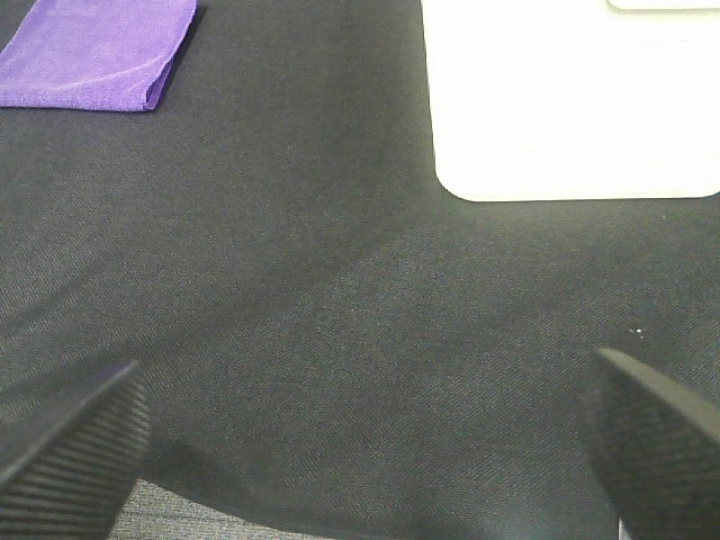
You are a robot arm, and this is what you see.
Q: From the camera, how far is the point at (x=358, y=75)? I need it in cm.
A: Along the camera's viewing axis, the point at (x=358, y=75) is 50.7 cm out.
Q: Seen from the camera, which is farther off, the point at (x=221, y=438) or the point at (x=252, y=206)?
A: Of the point at (x=221, y=438) and the point at (x=252, y=206), the more distant from the viewpoint is the point at (x=252, y=206).
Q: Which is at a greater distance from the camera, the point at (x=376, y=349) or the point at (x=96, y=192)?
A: Seen from the camera, of the point at (x=376, y=349) and the point at (x=96, y=192) the further one is the point at (x=96, y=192).
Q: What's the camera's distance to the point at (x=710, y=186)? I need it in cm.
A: The point at (x=710, y=186) has a depth from the camera of 40.6 cm.
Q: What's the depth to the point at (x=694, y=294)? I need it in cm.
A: The depth at the point at (x=694, y=294) is 37.2 cm.
